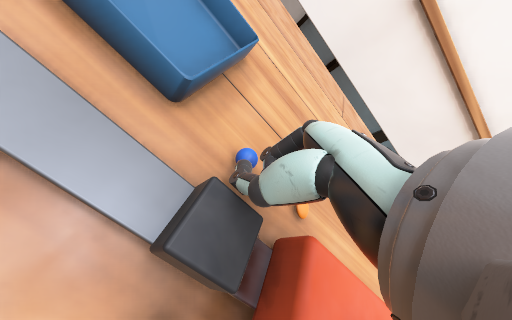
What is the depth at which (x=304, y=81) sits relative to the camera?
39.2cm

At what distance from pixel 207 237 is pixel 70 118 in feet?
0.326

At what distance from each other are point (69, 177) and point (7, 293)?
0.049 meters

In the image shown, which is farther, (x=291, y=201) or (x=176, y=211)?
(x=176, y=211)

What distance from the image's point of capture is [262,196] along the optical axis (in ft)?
0.316

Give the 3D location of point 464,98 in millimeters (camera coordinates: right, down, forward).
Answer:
(684, -202, 595)

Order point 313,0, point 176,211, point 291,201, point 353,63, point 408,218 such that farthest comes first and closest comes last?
1. point 353,63
2. point 313,0
3. point 176,211
4. point 291,201
5. point 408,218

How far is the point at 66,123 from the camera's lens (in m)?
0.097

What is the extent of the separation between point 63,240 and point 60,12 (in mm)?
150

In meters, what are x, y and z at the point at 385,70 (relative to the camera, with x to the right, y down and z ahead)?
(0.453, -0.313, 0.634)

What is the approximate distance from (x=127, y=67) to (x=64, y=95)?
5.5 cm

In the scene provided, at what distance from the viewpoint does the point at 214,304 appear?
0.399 ft

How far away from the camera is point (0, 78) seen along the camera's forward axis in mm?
87

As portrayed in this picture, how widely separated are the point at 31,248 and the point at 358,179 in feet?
0.461

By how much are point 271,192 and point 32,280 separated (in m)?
0.111

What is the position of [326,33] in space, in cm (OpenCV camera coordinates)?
(24.3, -43.6, 62.4)

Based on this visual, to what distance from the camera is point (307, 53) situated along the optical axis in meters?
0.485

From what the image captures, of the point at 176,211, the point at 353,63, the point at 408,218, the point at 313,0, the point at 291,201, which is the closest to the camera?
the point at 408,218

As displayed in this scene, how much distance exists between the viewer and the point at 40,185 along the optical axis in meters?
0.090

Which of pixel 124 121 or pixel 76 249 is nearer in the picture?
pixel 76 249

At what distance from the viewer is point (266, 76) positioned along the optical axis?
286mm

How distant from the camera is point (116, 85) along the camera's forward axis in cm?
13.1

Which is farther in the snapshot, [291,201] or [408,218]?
[291,201]
